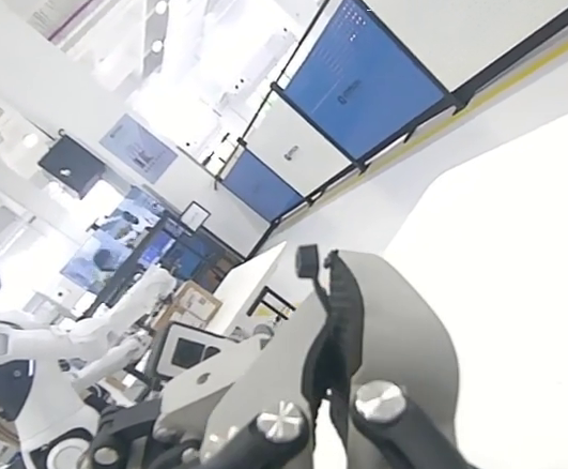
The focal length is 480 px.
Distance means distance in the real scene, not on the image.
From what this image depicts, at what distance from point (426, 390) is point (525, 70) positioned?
289.9cm

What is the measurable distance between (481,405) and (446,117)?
3096mm

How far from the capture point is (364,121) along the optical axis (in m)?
3.606

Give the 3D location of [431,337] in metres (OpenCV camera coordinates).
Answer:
(0.033, 0.023, 0.100)

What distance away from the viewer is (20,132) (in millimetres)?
4603

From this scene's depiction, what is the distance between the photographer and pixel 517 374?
0.292 metres

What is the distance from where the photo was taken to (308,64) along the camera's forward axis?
3.559 metres

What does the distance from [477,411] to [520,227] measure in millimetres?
186

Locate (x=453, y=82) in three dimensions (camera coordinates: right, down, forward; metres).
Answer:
(1.067, -0.922, 2.928)

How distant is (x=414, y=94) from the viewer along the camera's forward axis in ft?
10.381

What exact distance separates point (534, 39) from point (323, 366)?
288.9 centimetres

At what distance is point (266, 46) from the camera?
5487 mm

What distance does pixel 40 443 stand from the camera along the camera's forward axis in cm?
125.2

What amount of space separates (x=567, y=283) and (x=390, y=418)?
29.4 centimetres

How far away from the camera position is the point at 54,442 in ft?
4.099

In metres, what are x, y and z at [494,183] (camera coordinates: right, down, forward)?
(0.236, -0.054, 0.505)

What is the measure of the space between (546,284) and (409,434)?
0.305 m

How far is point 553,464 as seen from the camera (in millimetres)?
225
